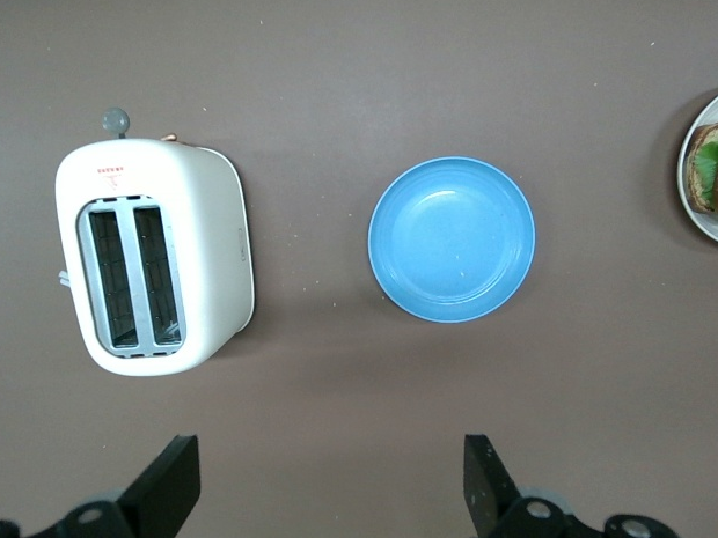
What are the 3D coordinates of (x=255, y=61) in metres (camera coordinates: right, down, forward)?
(-0.122, -0.243, 0.527)

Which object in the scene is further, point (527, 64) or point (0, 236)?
point (0, 236)

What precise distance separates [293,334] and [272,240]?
0.412 ft

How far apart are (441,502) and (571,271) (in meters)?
0.362

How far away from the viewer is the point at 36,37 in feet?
1.734

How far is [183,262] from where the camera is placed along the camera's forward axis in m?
0.405

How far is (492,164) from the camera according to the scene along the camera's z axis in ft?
1.775

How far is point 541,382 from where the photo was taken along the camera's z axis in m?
0.585

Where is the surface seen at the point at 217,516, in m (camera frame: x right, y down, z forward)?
(-0.202, 0.353, 0.631)

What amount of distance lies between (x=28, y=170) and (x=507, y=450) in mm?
716

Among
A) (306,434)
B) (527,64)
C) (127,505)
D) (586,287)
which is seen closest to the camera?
(127,505)

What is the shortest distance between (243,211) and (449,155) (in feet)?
0.841

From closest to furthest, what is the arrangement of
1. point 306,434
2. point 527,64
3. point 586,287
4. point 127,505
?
point 127,505 < point 527,64 < point 586,287 < point 306,434

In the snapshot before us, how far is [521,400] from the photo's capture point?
1.936 feet

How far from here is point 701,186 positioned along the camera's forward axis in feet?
1.706

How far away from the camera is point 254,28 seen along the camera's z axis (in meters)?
0.521

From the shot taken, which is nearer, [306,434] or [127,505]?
[127,505]

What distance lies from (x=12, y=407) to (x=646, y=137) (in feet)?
2.931

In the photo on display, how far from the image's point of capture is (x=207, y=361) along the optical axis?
0.592m

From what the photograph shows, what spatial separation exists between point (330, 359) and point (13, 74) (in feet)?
1.690

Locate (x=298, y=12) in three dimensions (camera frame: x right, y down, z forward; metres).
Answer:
(-0.070, -0.296, 0.517)

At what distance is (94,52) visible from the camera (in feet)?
1.738

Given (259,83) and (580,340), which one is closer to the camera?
(259,83)
